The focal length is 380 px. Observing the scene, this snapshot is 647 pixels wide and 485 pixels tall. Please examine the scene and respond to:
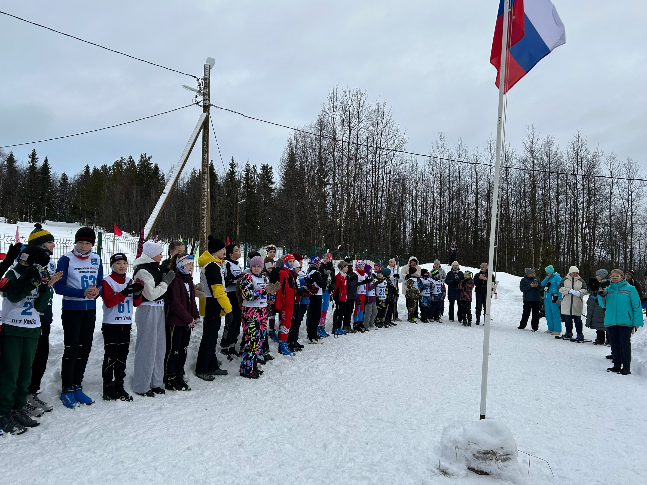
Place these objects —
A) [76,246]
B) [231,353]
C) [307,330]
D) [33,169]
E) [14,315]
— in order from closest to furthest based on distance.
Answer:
1. [14,315]
2. [76,246]
3. [231,353]
4. [307,330]
5. [33,169]

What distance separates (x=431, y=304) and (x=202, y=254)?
31.0 feet

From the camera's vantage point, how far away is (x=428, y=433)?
4.19 m

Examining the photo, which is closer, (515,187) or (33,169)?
(515,187)

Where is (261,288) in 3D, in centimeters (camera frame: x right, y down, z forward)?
(-102, 76, 626)

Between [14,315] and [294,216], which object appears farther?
[294,216]

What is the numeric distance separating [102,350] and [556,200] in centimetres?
4269

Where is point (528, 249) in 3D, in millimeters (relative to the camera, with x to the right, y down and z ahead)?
(21736, 801, 41005)

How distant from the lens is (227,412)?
4.65 meters

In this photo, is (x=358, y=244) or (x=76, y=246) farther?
(x=358, y=244)

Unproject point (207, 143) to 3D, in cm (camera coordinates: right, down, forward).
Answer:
(-296, -250, 976)

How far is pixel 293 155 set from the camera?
120 feet

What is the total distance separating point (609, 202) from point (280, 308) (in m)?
41.3

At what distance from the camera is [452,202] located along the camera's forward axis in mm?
47186

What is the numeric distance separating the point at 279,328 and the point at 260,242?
45.6 m

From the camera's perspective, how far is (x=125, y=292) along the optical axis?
4.95 meters

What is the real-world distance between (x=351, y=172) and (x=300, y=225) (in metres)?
8.17

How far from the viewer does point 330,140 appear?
30.8 meters

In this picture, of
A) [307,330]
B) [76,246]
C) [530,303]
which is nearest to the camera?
[76,246]

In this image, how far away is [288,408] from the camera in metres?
4.88

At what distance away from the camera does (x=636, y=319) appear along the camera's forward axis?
281 inches

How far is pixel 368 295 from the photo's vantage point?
11118mm

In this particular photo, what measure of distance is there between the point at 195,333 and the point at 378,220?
33094 mm
